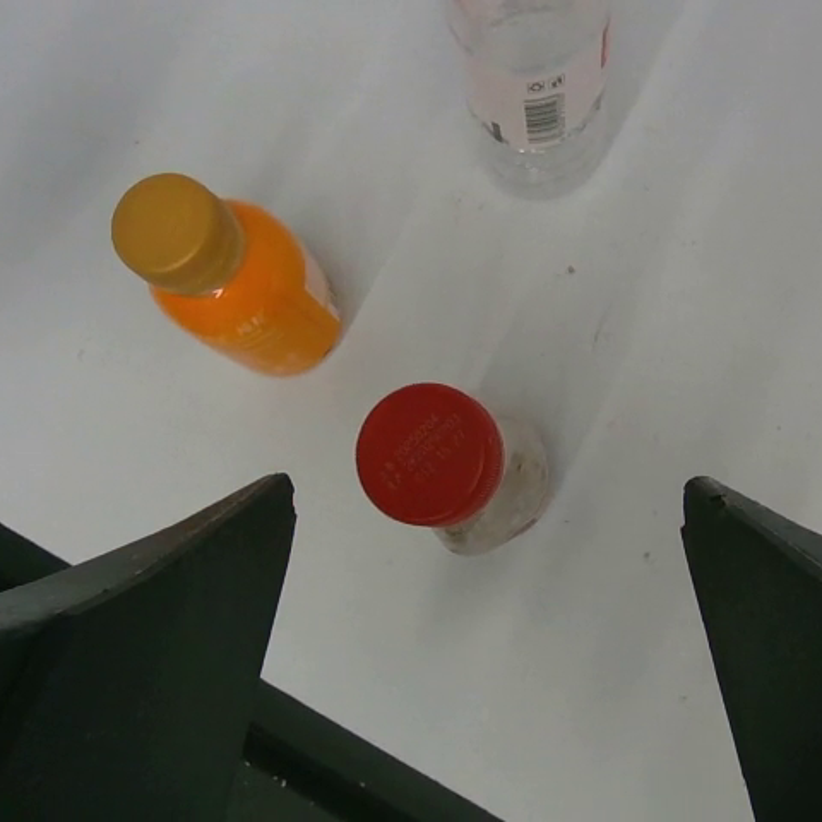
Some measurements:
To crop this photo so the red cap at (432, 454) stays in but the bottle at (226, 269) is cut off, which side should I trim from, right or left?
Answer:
left
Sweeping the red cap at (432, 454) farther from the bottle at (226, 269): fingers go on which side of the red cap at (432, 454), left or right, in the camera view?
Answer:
left
